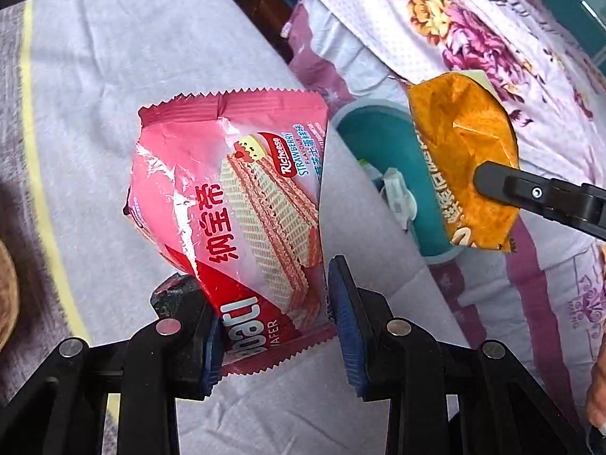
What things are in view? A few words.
Two wrappers, gripper jaws, teal bin, patterned fabrics

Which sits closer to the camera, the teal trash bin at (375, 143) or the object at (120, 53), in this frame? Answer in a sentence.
In the comparison between the teal trash bin at (375, 143) and the object at (120, 53), the closer to the camera is the object at (120, 53).

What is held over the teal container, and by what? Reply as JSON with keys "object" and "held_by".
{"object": "orange wrapper", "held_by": "black gripper"}

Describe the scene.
A black gripper in the foreground is at a pink wafer wrapper above a pale grey cloth with a yellow stripe. On the right, another black gripper holds an orange wrapper over a round teal container with some litter inside. Floral fabric in white, pink and purple lies around the container.

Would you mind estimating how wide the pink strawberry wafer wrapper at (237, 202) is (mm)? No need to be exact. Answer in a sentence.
In reality, the pink strawberry wafer wrapper at (237, 202) is 54 mm wide.

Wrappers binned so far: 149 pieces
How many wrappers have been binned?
149 pieces have been binned so far.

